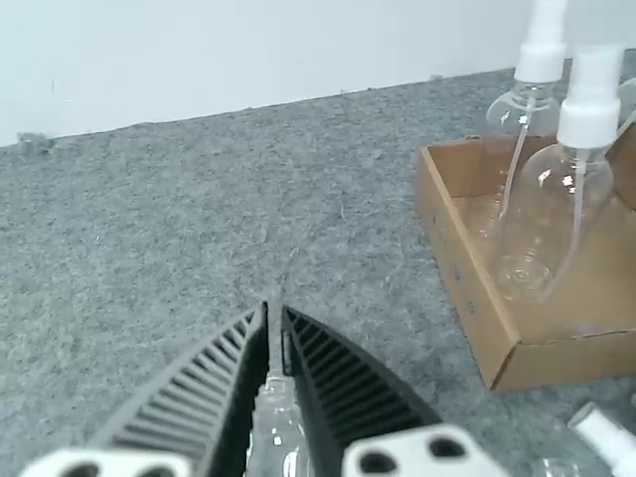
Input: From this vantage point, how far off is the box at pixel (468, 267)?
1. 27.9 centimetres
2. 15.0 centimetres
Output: 1. 27.9 centimetres
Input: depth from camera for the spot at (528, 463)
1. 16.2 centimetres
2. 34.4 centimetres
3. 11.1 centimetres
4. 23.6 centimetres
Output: 4. 23.6 centimetres
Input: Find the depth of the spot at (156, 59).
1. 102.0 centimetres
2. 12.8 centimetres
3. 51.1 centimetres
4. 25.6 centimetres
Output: 3. 51.1 centimetres
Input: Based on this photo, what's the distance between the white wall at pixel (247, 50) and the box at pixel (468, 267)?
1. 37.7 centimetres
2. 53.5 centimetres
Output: 1. 37.7 centimetres
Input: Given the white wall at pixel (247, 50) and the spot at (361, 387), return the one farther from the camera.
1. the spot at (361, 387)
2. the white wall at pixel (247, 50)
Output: 2. the white wall at pixel (247, 50)
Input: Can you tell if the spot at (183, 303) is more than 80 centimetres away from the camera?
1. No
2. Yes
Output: 1. No
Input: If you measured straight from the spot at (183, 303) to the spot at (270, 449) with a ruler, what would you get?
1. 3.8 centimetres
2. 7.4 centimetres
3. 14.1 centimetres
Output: 3. 14.1 centimetres
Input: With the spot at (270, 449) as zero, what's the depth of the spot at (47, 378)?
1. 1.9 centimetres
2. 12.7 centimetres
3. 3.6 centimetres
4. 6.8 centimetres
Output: 4. 6.8 centimetres
